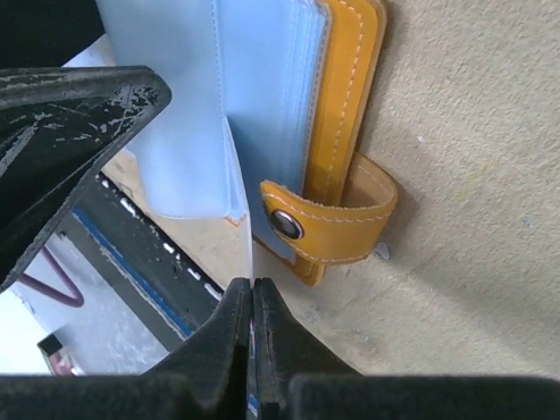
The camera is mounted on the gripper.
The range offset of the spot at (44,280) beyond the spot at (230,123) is 33.7 cm.
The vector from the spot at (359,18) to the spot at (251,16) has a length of 3.2 cm.
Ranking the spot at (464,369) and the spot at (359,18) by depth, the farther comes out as the spot at (464,369).
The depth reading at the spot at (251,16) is 12.7 cm.
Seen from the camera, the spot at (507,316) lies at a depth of 12.7 cm.
